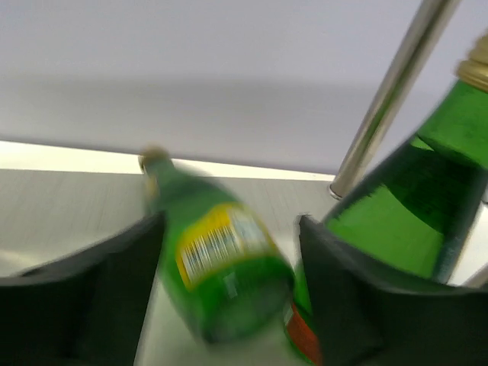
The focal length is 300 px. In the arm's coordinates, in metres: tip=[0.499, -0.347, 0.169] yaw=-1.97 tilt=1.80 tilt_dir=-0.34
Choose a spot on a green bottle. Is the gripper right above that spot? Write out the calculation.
Green bottle: at (424, 219)
Going straight down, the gripper lands at: (207, 306)
Offset right in the picture: about 0.068 m
Offset up in the picture: about -0.025 m, after correcting for the viewing angle (in raw pixels, the point is above the landing spot)
Picture right, in the arm's axes = (cos(yaw), sin(yaw)) = (cos(-1.97), sin(-1.97)) = (-0.389, -0.921)
Picture up, in the arm's axes = (-sin(yaw), cos(yaw)) = (0.921, -0.389)
Move = offset right * picture right + offset up * picture up = 0.068 * (-0.389, -0.921) + (-0.025) * (0.921, -0.389) = (-0.049, -0.053) m
New position = tip + move = (0.499, -0.347) + (-0.049, -0.053) = (0.450, -0.400) m
Length of the move = sqrt((-0.049)^2 + (-0.053)^2) = 0.072 m
Lined up (within 0.02 m)? 0.072 >= 0.02, so no
